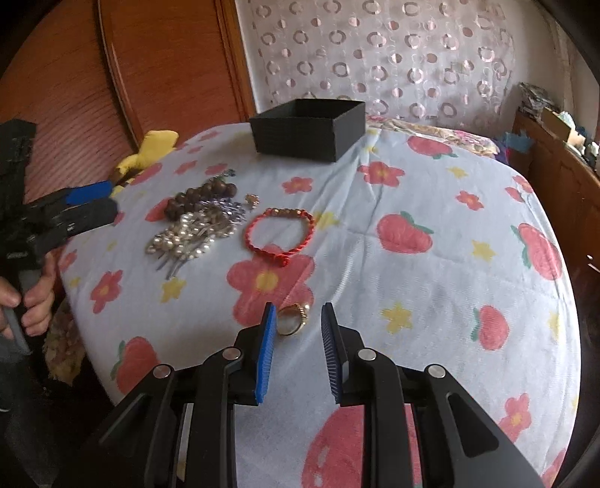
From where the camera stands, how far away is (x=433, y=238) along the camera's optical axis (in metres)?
0.17

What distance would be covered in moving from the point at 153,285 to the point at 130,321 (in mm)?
39

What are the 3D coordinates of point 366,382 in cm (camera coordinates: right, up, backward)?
(2.2, -4.3, -6.6)

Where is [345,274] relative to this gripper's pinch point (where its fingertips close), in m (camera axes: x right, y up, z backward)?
(0.031, 0.022, -0.031)

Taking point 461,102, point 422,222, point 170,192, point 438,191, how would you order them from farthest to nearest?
1. point 461,102
2. point 170,192
3. point 438,191
4. point 422,222

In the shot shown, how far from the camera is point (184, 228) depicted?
0.19m

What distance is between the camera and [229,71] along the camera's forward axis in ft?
3.15

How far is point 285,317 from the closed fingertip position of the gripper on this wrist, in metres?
0.02

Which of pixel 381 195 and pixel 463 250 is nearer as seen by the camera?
pixel 463 250

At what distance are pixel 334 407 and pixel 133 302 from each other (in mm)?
180

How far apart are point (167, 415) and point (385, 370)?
0.07 meters

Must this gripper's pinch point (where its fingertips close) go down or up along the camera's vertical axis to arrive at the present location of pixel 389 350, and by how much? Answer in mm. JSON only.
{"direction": "down", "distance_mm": 20}

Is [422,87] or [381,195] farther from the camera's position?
[422,87]

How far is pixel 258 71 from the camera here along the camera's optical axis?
172.0 centimetres

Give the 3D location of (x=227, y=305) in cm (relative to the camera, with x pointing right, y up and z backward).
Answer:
(-5.0, -3.7, -15.4)

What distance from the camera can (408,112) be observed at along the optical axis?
5.111 feet

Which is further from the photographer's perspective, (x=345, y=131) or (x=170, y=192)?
(x=170, y=192)

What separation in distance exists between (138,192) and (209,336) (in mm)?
314

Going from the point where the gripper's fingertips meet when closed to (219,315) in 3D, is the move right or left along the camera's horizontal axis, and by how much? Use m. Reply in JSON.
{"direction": "left", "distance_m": 0.056}

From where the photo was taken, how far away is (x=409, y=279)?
0.489 ft

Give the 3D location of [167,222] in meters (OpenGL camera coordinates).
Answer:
(-0.151, 0.036, -0.233)

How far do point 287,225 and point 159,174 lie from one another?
0.987 feet

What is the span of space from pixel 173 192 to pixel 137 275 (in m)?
0.15

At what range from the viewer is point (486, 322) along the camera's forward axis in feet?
0.38

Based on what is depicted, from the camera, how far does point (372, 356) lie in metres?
0.07

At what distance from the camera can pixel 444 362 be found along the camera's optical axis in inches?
4.20

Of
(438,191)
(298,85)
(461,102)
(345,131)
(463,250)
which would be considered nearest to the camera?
(463,250)
